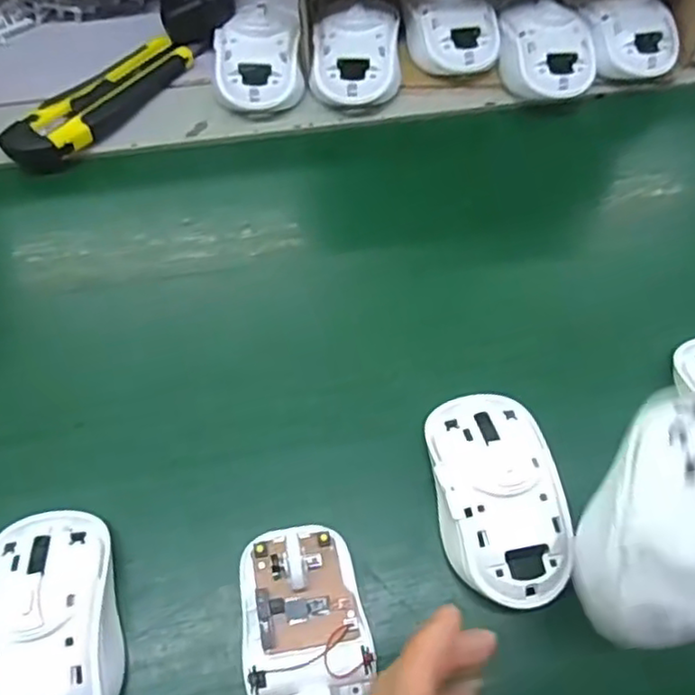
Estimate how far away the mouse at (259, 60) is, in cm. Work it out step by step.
Opposite edges: (260, 2), (260, 116)
Real size: about 7.7 cm
Apparent size = 116 - 2 = 114 px
Focal length: about 650 px
Distance = focal length * real size / apparent size = 650 * 7.7 / 114 = 43.9 cm
